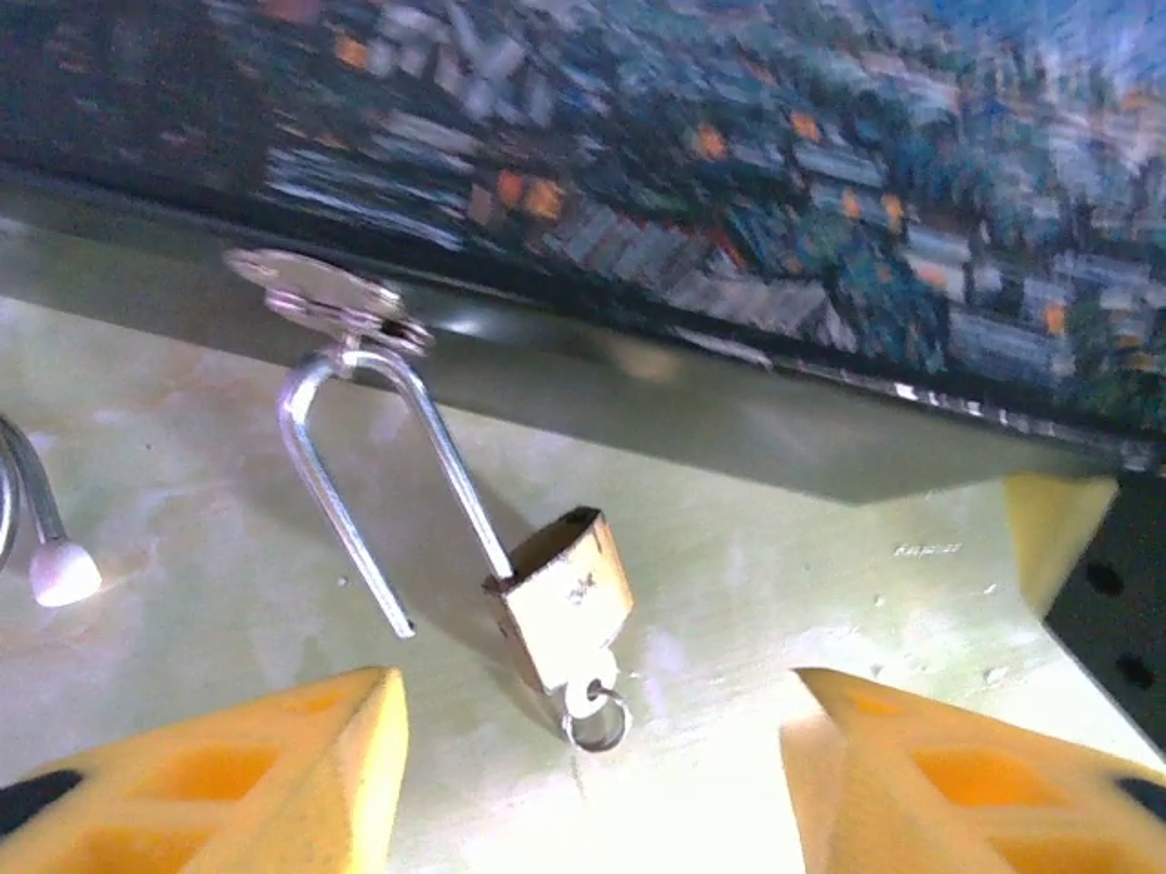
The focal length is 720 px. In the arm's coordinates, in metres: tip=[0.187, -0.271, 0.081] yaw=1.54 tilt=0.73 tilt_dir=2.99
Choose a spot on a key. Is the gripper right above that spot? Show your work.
Key: pixel (594, 703)
Spot straight below the gripper: (567, 638)
Gap right in the picture: about 0.008 m
Gap up in the picture: about -0.016 m
Picture right, in the arm's axes = (cos(yaw), sin(yaw)) = (cos(1.54), sin(1.54)) = (0.031, 1.000)
Picture up, in the arm's axes = (-sin(yaw), cos(yaw)) = (-1.000, 0.031)
Move = gap right * picture right + gap up * picture up = 0.008 * (0.031, 1.000) + (-0.016) * (-1.000, 0.031) = (0.016, 0.008) m
Goal = tip + move = (0.187, -0.271) + (0.016, 0.008) = (0.203, -0.263) m
Distance to move = sqrt(0.016^2 + 0.008^2) = 0.018 m
Lined up (within 0.02 m)? 0.018 < 0.02, so yes
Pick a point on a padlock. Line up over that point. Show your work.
Padlock: pixel (569, 590)
Spot straight below the gripper: (567, 638)
Gap right in the picture: about 0.001 m
Gap up in the picture: about 0.009 m
Picture right, in the arm's axes = (cos(yaw), sin(yaw)) = (cos(1.54), sin(1.54)) = (0.031, 1.000)
Picture up, in the arm's axes = (-sin(yaw), cos(yaw)) = (-1.000, 0.031)
Move = gap right * picture right + gap up * picture up = 0.001 * (0.031, 1.000) + 0.009 * (-1.000, 0.031) = (-0.009, 0.001) m
Goal = tip + move = (0.187, -0.271) + (-0.009, 0.001) = (0.178, -0.270) m
Distance to move = sqrt((-0.009)^2 + 0.001^2) = 0.009 m
Lined up to begin with (within 0.02 m)? 0.009 < 0.02, so yes
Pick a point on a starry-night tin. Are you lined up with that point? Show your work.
Starry-night tin: pixel (729, 164)
Spot straight below the gripper: (567, 638)
Gap right in the picture: about 0.016 m
Gap up in the picture: about 0.064 m
Picture right, in the arm's axes = (cos(yaw), sin(yaw)) = (cos(1.54), sin(1.54)) = (0.031, 1.000)
Picture up, in the arm's axes = (-sin(yaw), cos(yaw)) = (-1.000, 0.031)
Move = gap right * picture right + gap up * picture up = 0.016 * (0.031, 1.000) + 0.064 * (-1.000, 0.031) = (-0.064, 0.018) m
Goal = tip + move = (0.187, -0.271) + (-0.064, 0.018) = (0.123, -0.253) m
Distance to move = sqrt((-0.064)^2 + 0.018^2) = 0.066 m
Lined up (within 0.02 m)? 0.066 >= 0.02, so no
